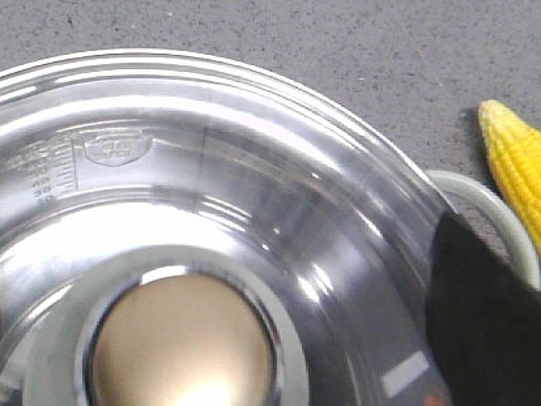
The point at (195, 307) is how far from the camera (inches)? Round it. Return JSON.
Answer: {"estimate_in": 6}
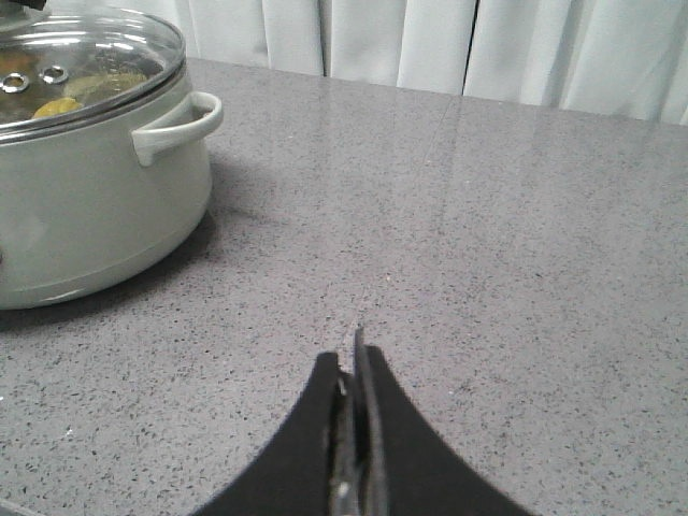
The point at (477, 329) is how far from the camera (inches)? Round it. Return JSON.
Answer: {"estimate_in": 15}
